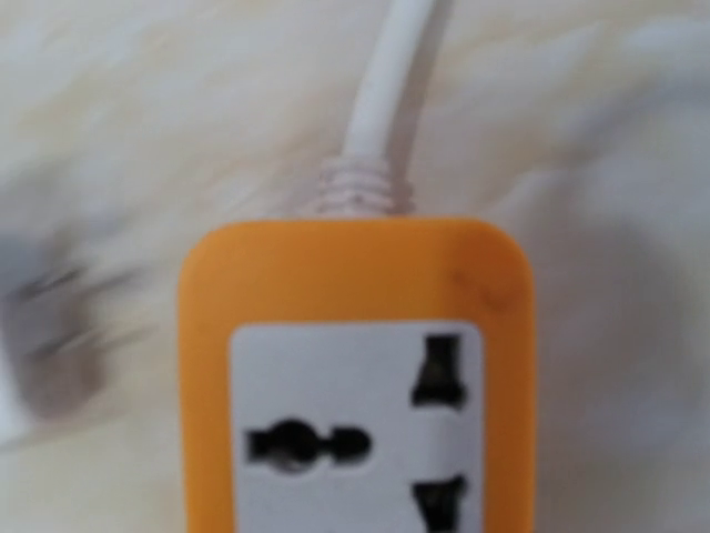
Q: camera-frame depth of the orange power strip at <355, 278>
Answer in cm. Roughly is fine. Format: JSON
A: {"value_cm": 8}
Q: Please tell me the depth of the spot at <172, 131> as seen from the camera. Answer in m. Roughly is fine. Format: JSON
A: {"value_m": 0.12}
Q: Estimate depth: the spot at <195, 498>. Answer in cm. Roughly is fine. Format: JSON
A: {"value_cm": 8}
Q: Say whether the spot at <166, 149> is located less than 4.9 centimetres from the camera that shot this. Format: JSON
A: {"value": false}
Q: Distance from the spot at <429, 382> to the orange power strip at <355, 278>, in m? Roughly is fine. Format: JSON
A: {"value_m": 0.02}
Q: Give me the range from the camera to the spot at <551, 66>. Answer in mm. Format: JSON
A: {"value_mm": 107}
